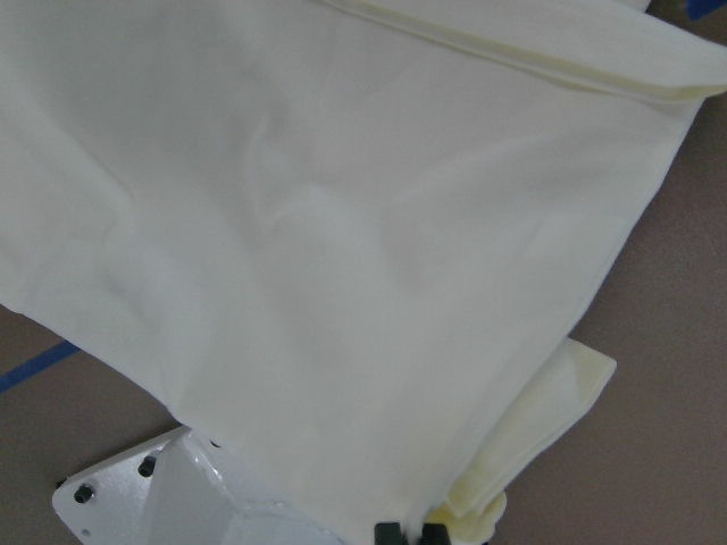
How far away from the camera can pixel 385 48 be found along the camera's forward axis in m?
0.247

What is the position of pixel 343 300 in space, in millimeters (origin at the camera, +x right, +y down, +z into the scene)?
(-11, 15, 260)

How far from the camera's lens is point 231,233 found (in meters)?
0.274

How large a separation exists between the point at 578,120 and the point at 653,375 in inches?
5.53

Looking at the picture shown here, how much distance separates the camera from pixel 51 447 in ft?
1.197

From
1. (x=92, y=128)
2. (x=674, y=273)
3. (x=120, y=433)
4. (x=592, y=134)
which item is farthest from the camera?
(x=120, y=433)

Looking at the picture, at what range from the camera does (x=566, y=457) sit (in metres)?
0.302

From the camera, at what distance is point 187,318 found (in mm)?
275

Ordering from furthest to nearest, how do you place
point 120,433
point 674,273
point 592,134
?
point 120,433 > point 674,273 > point 592,134

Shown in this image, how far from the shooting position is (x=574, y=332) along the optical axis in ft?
0.895

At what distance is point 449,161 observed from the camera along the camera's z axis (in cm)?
24.8

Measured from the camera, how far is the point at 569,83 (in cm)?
23.7

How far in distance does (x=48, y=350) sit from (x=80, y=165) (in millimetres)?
130

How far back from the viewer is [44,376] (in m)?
0.345

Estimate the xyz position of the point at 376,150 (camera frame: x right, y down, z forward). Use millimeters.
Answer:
(6, -59, 257)

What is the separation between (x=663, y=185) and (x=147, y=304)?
10.39 inches

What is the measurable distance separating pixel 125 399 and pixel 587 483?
290 millimetres

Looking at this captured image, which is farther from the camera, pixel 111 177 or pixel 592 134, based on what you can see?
pixel 111 177

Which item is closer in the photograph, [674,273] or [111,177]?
[674,273]

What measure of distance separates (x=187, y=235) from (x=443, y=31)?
0.163 meters

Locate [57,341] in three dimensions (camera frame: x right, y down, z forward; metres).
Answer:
(-0.195, 0.045, 0.332)

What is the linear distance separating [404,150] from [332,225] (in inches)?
2.01

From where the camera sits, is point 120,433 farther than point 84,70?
Yes
